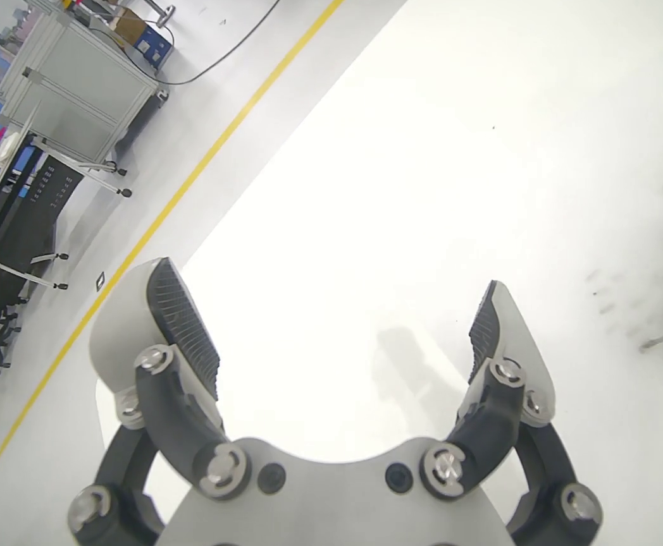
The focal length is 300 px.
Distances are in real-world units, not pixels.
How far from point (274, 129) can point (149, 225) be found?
1.122 meters

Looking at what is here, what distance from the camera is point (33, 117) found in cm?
199.3

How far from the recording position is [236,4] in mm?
2431

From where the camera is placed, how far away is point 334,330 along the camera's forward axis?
27.3cm

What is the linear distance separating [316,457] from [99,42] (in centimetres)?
311.8

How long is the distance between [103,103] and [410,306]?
3.176 meters

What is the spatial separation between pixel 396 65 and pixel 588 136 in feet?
0.678

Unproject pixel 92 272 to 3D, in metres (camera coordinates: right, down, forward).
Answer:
(-1.883, -0.002, 2.383)

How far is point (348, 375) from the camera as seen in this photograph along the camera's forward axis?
25.6 cm

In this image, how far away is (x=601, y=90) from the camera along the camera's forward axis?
20.4 centimetres

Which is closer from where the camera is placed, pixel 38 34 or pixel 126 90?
pixel 38 34

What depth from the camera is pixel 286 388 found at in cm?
28.5

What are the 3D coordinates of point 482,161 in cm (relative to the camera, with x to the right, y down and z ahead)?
(12.4, -9.2, 24.1)

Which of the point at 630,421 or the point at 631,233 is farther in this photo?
the point at 631,233

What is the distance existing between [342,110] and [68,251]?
3.481 meters

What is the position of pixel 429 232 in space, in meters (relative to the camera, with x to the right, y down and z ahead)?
(0.082, -0.034, 0.249)

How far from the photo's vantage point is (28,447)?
2.278 metres

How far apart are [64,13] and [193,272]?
2.853 metres

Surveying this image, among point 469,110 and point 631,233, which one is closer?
point 631,233

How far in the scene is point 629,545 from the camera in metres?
0.142

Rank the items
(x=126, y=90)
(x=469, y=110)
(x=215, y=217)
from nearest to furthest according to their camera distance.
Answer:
(x=469, y=110) < (x=215, y=217) < (x=126, y=90)

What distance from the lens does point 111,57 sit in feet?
7.231

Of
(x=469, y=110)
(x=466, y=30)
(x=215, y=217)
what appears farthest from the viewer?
(x=215, y=217)
